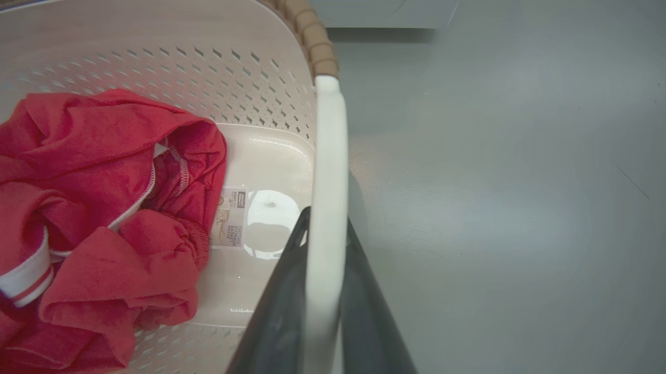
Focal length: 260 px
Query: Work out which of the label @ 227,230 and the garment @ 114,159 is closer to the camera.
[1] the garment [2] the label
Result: 1
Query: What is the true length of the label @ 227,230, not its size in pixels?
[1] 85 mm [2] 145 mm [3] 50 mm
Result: 3
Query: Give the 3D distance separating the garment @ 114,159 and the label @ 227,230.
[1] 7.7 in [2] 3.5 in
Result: 2
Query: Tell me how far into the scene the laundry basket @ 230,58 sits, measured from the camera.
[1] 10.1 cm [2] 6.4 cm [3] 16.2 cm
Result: 3
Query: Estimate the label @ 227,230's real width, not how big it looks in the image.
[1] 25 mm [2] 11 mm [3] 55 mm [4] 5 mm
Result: 1
